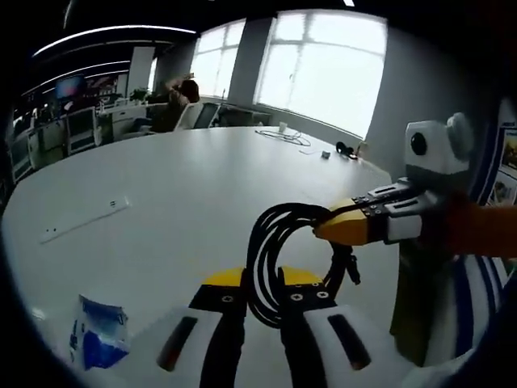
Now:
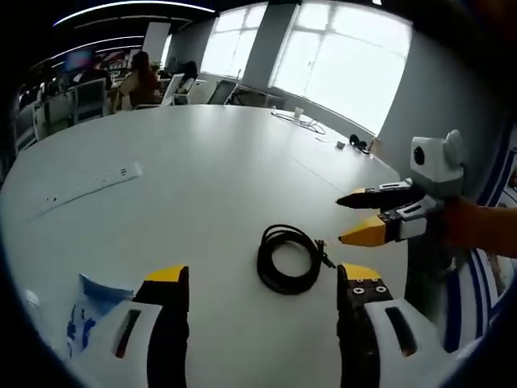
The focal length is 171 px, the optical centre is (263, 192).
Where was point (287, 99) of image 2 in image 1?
[273, 114]
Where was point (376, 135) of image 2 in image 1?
[363, 138]
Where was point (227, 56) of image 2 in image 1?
[211, 76]
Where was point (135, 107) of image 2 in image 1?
[125, 136]
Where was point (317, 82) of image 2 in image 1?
[301, 94]
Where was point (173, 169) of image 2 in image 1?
[161, 197]
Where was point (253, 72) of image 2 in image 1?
[237, 90]
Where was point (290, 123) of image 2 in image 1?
[274, 139]
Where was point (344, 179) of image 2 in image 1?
[332, 190]
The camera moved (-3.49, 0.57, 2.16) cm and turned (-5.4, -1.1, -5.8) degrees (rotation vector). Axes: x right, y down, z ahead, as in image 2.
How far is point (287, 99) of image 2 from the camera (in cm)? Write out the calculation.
Same point in image 1: (273, 114)
Lens distortion: too large to triangulate
Estimated depth ≈ 216.3 cm
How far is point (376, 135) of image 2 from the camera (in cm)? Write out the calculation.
Same point in image 1: (363, 138)
Lens distortion: too large to triangulate
Estimated depth ≈ 157.3 cm
